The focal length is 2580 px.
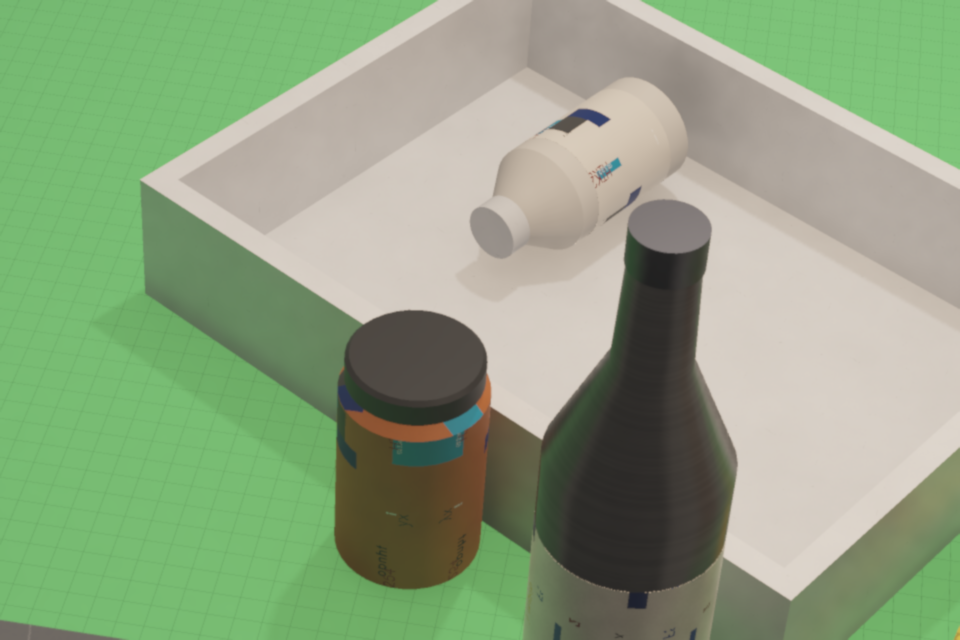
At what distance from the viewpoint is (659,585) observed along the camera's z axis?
3.234 ft

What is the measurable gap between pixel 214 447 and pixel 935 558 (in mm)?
348

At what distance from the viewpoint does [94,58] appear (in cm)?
147.4

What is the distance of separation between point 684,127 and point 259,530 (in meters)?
0.339

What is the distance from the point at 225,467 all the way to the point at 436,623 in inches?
5.48

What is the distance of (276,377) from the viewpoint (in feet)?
4.197

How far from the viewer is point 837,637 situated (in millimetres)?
1162

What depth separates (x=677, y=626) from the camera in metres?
1.007

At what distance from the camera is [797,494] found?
4.062ft

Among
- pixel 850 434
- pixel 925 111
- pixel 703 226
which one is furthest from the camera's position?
pixel 925 111

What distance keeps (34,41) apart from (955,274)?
0.541 metres

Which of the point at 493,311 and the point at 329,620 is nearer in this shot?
the point at 329,620

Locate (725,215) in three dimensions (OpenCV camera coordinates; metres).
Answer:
(0.133, -0.056, 1.393)

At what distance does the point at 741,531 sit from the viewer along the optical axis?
1.218 m

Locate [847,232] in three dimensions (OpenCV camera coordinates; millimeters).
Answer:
(196, -47, 1374)

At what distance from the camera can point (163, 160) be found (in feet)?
4.619

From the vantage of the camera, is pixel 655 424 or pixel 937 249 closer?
pixel 655 424
